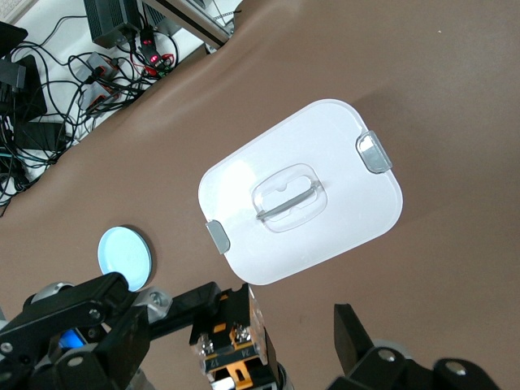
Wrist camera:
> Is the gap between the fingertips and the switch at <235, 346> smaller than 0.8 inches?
No
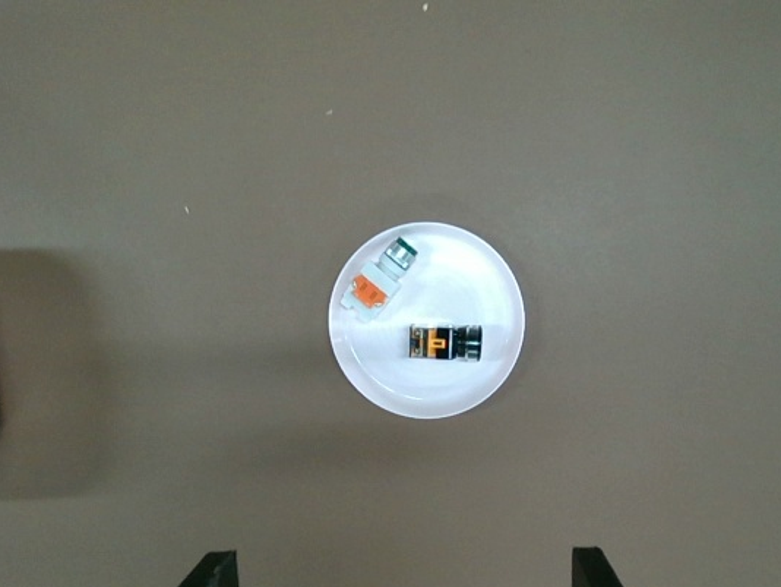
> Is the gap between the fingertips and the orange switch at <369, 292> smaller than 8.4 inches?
No
